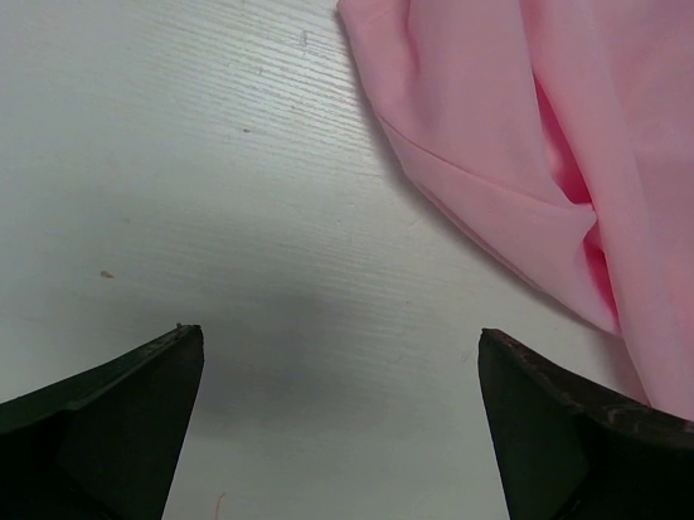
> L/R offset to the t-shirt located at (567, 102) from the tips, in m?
Approximately 0.106 metres to the right.
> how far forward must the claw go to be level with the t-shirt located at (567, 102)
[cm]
13.6 centimetres ahead.
